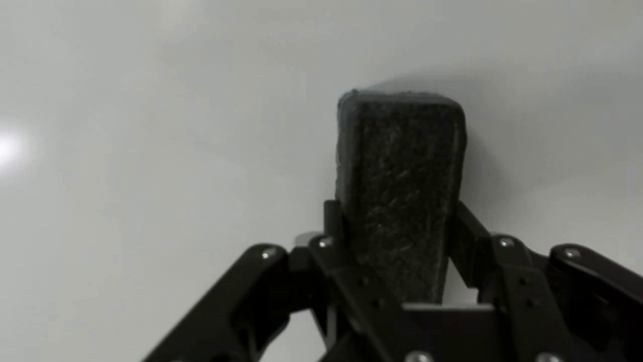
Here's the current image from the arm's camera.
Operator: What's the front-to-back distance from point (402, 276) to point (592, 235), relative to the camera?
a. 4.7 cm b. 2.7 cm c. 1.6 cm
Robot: a
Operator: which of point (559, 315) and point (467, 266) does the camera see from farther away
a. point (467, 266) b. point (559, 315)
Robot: a
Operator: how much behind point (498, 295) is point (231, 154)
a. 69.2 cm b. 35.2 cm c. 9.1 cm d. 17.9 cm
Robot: c
